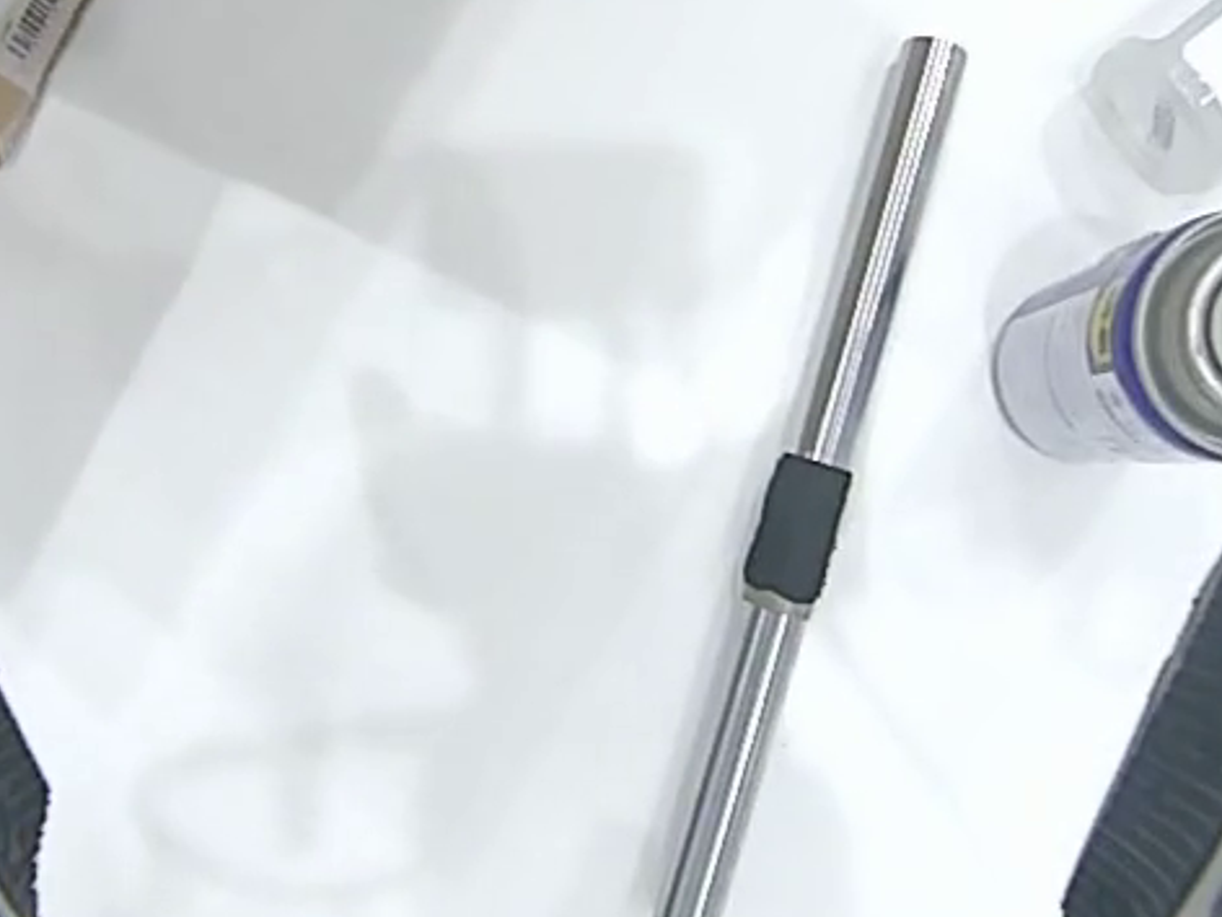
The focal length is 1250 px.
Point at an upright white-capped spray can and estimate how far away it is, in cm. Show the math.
Pixel: (1192, 345)
Edge pixels: (1175, 225), (1204, 459)
Size in pixels = √((1204 - 1175)² + (459 - 225)²) = 236 px
True size ≈ 4.2 cm
Distance from the camera = focal length × true size / size in pixels = 1250 × 4.2 / 236 = 22.2 cm
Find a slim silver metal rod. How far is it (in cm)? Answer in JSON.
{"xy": [847, 376], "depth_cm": 30.3}
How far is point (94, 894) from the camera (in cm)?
32.6
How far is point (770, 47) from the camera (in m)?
0.308
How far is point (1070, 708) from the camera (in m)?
0.313
